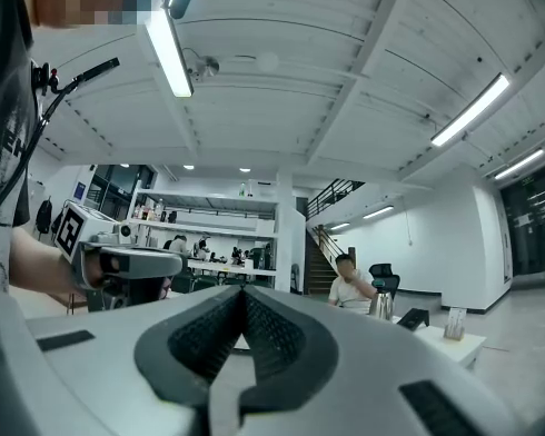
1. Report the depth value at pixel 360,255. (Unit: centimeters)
575.3 cm, roughly.
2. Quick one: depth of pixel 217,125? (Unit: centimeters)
207.1 cm or so.
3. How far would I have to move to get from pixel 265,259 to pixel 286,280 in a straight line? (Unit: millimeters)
Approximately 565 mm.
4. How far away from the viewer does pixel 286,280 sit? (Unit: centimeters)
About 225.7 cm from the camera.
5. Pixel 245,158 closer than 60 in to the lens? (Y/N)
N
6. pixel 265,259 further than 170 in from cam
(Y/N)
N
